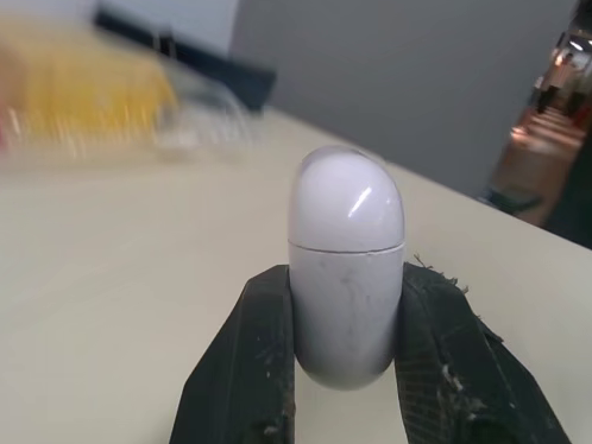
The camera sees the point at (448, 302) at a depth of 7.2 cm.
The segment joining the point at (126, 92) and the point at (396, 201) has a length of 47.5 cm.
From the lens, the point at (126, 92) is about 49.3 cm away.
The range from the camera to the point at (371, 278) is 7.5 cm.
